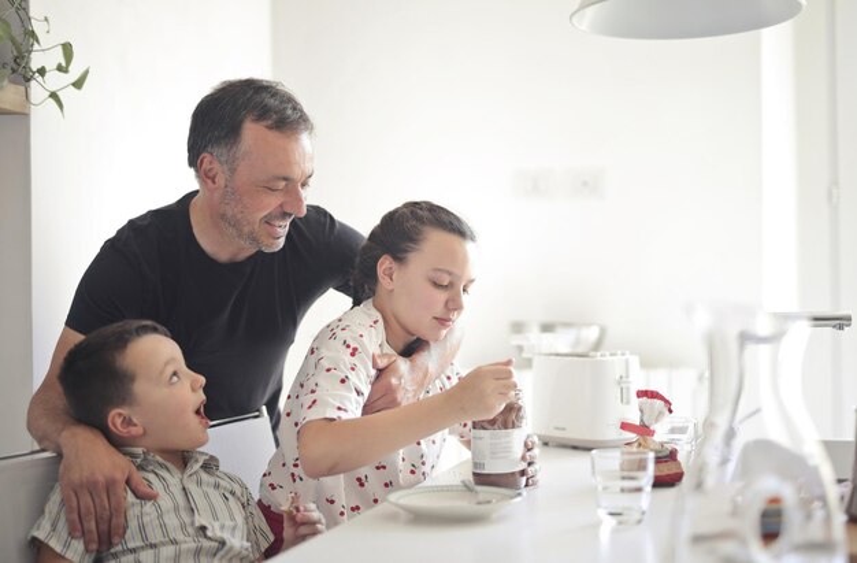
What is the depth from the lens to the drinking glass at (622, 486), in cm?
123.9
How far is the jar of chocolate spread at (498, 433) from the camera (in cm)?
142.7
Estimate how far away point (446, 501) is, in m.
1.313
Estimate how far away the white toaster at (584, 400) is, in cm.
191.5
